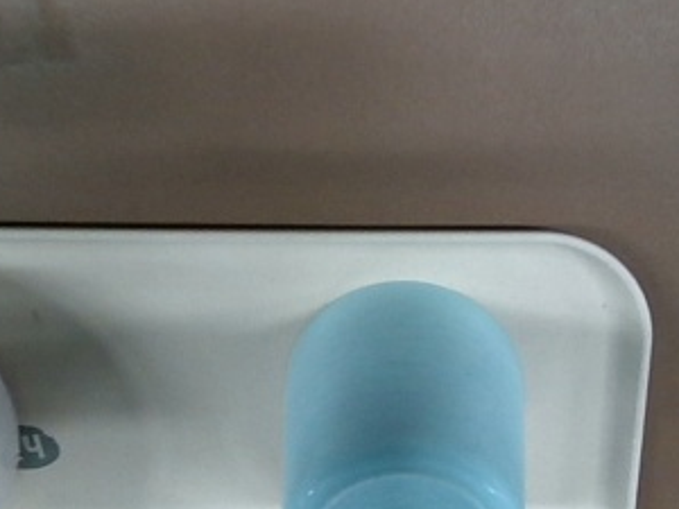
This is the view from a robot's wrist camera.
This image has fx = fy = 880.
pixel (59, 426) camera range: 292 millimeters
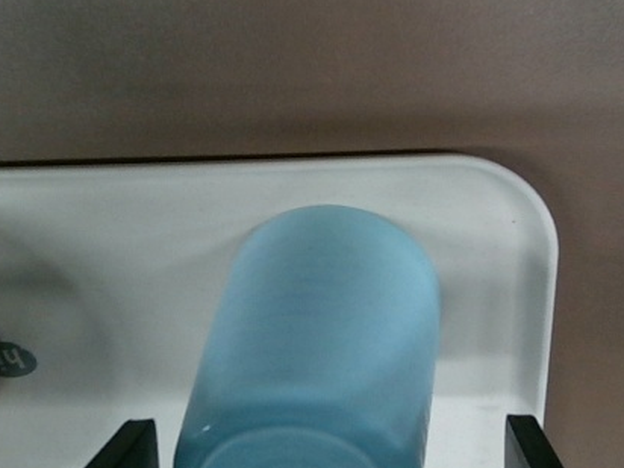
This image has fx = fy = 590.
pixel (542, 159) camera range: 181 millimeters
